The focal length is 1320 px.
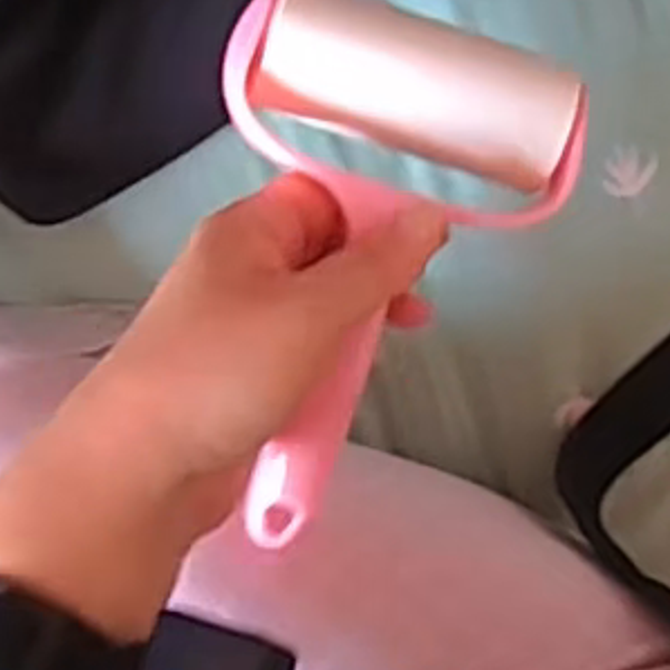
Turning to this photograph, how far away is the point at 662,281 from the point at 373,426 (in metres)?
0.13

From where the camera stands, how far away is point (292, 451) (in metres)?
0.42

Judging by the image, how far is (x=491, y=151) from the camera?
41.8 cm

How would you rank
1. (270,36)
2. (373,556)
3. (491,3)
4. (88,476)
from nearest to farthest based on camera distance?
1. (88,476)
2. (270,36)
3. (373,556)
4. (491,3)

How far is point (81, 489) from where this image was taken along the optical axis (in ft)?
1.11

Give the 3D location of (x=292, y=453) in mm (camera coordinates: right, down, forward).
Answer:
(-14, 38, 424)

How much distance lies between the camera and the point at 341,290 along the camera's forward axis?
0.37 metres

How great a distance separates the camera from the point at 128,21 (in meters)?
0.49

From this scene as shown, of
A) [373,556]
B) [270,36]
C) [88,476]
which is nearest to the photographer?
[88,476]

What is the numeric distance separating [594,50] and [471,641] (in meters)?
0.23

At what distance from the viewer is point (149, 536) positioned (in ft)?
1.14

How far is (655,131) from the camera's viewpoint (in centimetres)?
52.0

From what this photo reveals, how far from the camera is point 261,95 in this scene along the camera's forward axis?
0.41m

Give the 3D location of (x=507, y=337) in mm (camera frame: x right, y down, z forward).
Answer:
(69, 1, 534)

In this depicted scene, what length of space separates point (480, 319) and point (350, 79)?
0.501 feet

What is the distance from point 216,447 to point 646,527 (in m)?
0.25

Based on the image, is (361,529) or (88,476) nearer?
(88,476)

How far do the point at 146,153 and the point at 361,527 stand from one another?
16.3cm

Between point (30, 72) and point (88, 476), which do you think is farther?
point (30, 72)

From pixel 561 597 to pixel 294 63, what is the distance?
205 millimetres

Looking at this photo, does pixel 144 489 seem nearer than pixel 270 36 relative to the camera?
Yes

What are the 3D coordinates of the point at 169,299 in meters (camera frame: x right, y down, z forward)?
(-0.047, -0.010, 0.370)

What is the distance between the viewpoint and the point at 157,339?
358 mm
